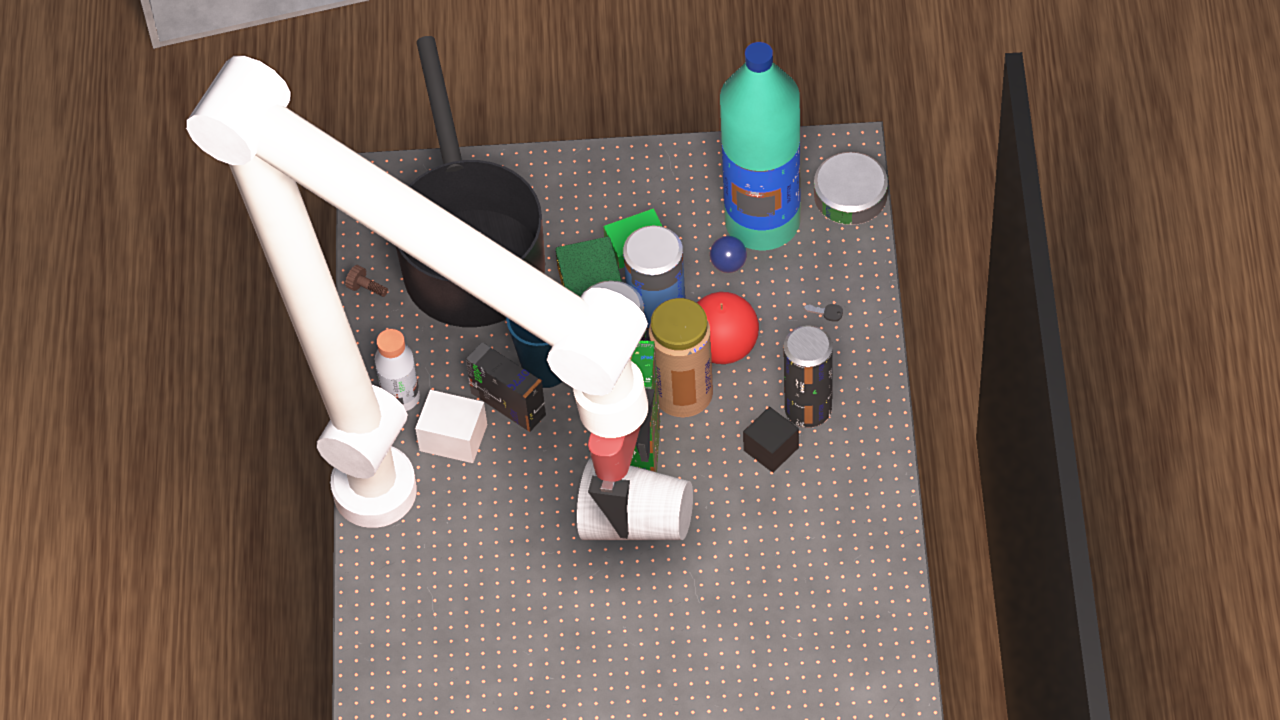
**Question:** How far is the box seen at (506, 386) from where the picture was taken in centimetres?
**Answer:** Approximately 375 cm.

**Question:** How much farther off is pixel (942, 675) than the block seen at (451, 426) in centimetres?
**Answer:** Approximately 69 cm.

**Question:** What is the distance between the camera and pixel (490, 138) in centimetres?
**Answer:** Approximately 495 cm.

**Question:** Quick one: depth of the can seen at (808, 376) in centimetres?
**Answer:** Approximately 369 cm.

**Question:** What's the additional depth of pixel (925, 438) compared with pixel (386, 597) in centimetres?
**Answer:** Approximately 95 cm.

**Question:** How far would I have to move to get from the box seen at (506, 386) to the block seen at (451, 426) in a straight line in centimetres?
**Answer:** Approximately 8 cm.

